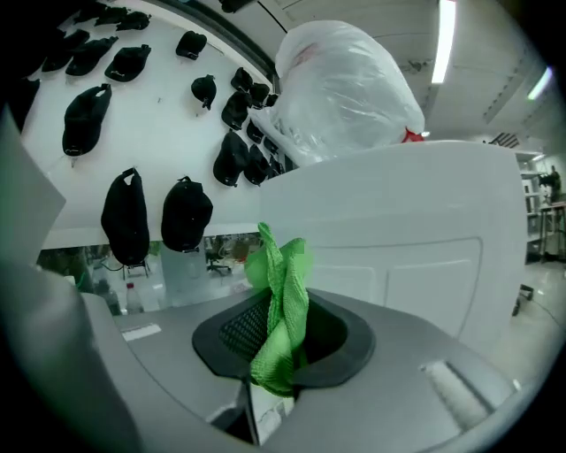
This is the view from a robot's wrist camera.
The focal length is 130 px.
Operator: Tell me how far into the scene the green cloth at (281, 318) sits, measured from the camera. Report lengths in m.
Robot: 0.079 meters
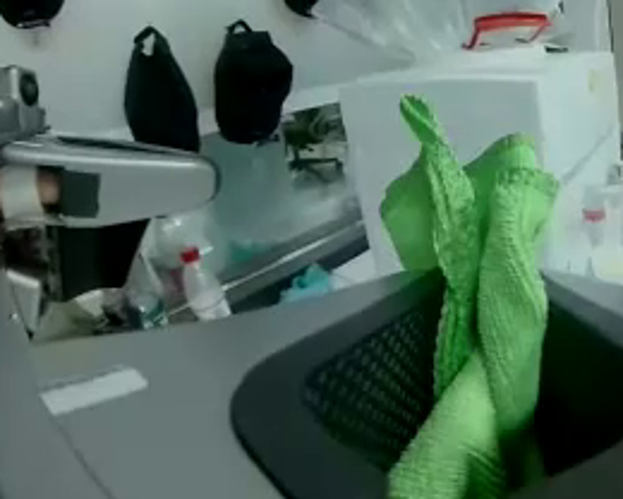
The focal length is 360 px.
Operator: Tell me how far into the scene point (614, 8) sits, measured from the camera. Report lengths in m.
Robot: 0.997 meters
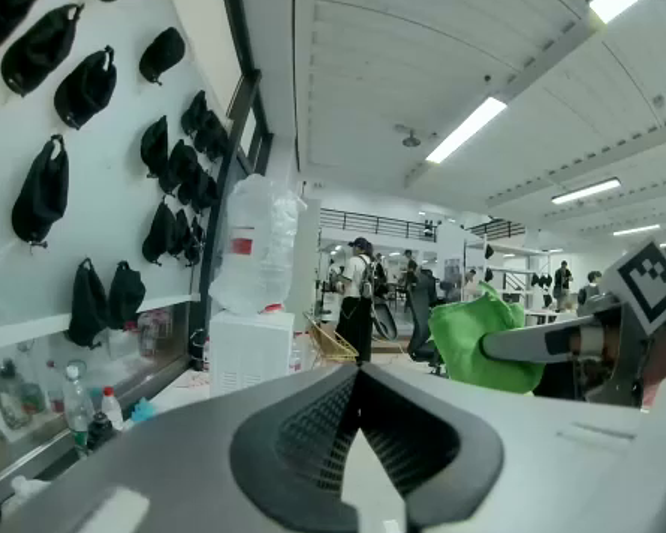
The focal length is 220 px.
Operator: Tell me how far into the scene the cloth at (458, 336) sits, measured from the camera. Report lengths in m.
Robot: 0.187 meters
